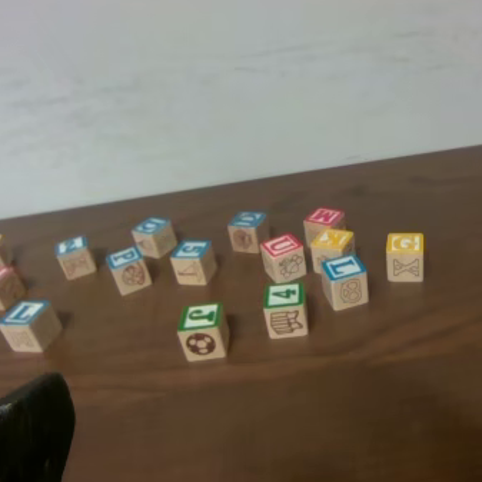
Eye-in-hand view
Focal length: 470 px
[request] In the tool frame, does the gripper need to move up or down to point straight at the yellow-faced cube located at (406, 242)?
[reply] Down.
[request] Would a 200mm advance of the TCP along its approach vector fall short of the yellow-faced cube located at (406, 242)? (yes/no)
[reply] Yes.
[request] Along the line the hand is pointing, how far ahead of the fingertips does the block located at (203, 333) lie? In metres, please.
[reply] About 0.202m.
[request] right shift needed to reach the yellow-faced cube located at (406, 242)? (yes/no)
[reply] Yes.
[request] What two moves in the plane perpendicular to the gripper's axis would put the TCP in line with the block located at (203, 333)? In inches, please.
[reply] Left by 2.7in / down by 5.0in.
